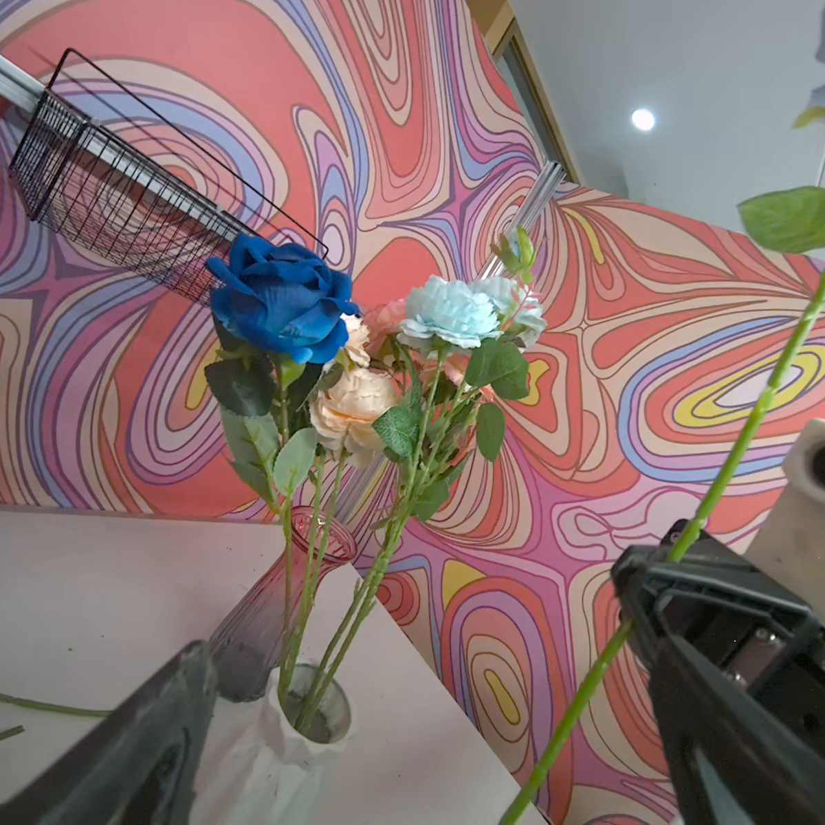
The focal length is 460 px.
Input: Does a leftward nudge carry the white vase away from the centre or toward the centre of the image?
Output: away from the centre
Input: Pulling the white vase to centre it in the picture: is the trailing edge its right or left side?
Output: left
